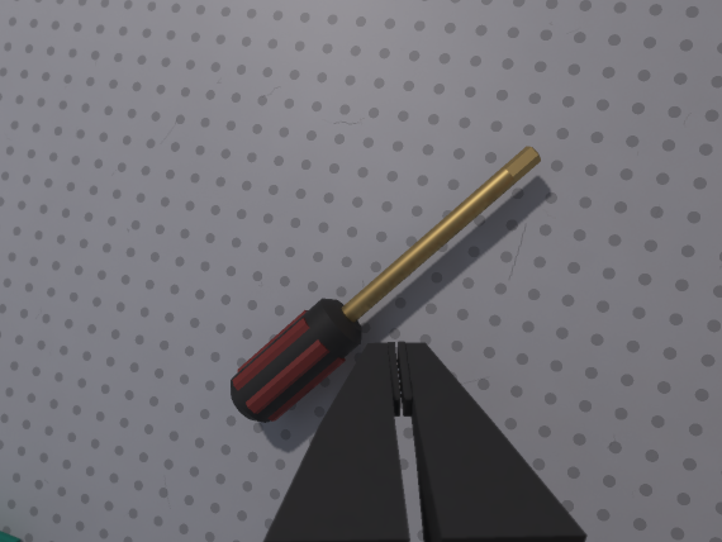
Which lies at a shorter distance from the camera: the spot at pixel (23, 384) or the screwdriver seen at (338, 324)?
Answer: the screwdriver seen at (338, 324)
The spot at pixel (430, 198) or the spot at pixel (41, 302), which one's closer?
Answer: the spot at pixel (430, 198)
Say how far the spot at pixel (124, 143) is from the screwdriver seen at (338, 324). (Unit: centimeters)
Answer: 11.3 centimeters
